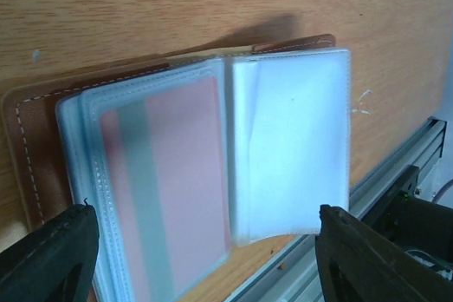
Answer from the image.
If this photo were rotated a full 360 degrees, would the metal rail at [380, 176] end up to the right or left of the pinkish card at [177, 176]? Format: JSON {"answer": "right"}
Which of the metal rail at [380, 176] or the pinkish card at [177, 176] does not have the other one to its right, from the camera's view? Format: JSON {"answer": "the metal rail"}
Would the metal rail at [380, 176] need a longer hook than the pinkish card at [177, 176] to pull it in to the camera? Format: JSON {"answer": "yes"}
